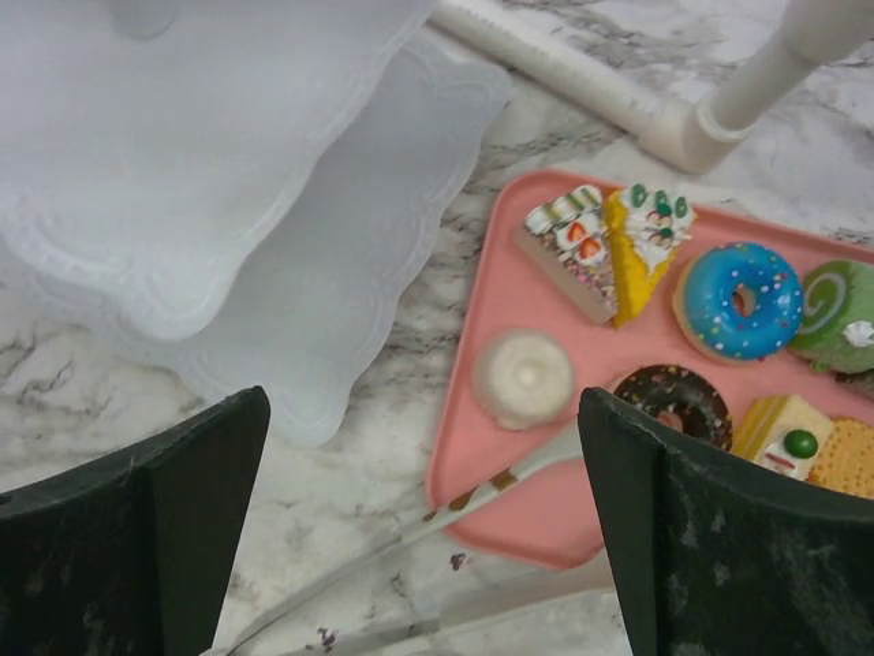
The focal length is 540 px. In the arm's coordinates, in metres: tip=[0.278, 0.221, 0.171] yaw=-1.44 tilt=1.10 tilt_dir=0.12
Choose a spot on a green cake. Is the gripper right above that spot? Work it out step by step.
Green cake: pixel (836, 334)
Going straight down, the gripper lands at: (430, 430)
Offset right in the image ≈ 0.213 m
Offset up in the image ≈ 0.043 m
Image right, in the arm's axes = (cos(yaw), sin(yaw)) = (cos(-1.44), sin(-1.44)) = (0.130, -0.991)
Image up, in the arm's axes = (-sin(yaw), cos(yaw)) = (0.991, 0.130)
Move = offset right × image right + offset up × image up = 0.213 × (0.130, -0.991) + 0.043 × (0.991, 0.130) = (0.070, -0.205) m
Goal = tip + move = (0.278, 0.221) + (0.070, -0.205) = (0.348, 0.016) m
Distance to move = √(0.070² + (-0.205)²) = 0.217 m
Lined up (within 0.02 m)? 0.217 ≥ 0.02, so no
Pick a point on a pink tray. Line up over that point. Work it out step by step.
Pink tray: pixel (541, 522)
Going straight down, the gripper lands at: (430, 430)
Offset right in the image ≈ 0.061 m
Offset up in the image ≈ -0.051 m
Image right, in the arm's axes = (cos(yaw), sin(yaw)) = (cos(-1.44), sin(-1.44)) = (0.130, -0.991)
Image up, in the arm's axes = (-sin(yaw), cos(yaw)) = (0.991, 0.130)
Move = offset right × image right + offset up × image up = 0.061 × (0.130, -0.991) + (-0.051) × (0.991, 0.130) = (-0.043, -0.067) m
Goal = tip + move = (0.278, 0.221) + (-0.043, -0.067) = (0.235, 0.154) m
Distance to move = √((-0.043)² + (-0.067)²) = 0.080 m
Lined up before the move (within 0.02 m)? 0.080 ≥ 0.02, so no
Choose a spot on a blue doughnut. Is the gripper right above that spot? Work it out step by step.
Blue doughnut: pixel (744, 267)
Going straight down, the gripper lands at: (430, 430)
Offset right in the image ≈ 0.172 m
Offset up in the image ≈ 0.081 m
Image right, in the arm's axes = (cos(yaw), sin(yaw)) = (cos(-1.44), sin(-1.44)) = (0.130, -0.991)
Image up, in the arm's axes = (-sin(yaw), cos(yaw)) = (0.991, 0.130)
Move = offset right × image right + offset up × image up = 0.172 × (0.130, -0.991) + 0.081 × (0.991, 0.130) = (0.103, -0.160) m
Goal = tip + move = (0.278, 0.221) + (0.103, -0.160) = (0.381, 0.061) m
Distance to move = √(0.103² + (-0.160)²) = 0.190 m
Lined up (within 0.02 m)? 0.190 ≥ 0.02, so no
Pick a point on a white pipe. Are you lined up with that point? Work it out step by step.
White pipe: pixel (821, 30)
Going straight down, the gripper lands at: (430, 430)
Offset right in the image ≈ 0.159 m
Offset up in the image ≈ 0.145 m
Image right, in the arm's axes = (cos(yaw), sin(yaw)) = (cos(-1.44), sin(-1.44)) = (0.130, -0.991)
Image up, in the arm's axes = (-sin(yaw), cos(yaw)) = (0.991, 0.130)
Move = offset right × image right + offset up × image up = 0.159 × (0.130, -0.991) + 0.145 × (0.991, 0.130) = (0.164, -0.139) m
Goal = tip + move = (0.278, 0.221) + (0.164, -0.139) = (0.442, 0.082) m
Distance to move = √(0.164² + (-0.139)²) = 0.215 m
Lined up (within 0.02 m)? 0.215 ≥ 0.02, so no
